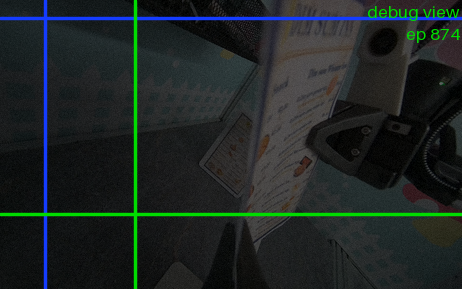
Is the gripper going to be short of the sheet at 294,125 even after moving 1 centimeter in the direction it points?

Yes

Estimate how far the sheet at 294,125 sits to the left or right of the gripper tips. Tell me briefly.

Around 3.9 centimeters right.

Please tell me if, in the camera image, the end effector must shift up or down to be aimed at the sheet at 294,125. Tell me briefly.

Up, in the camera frame.

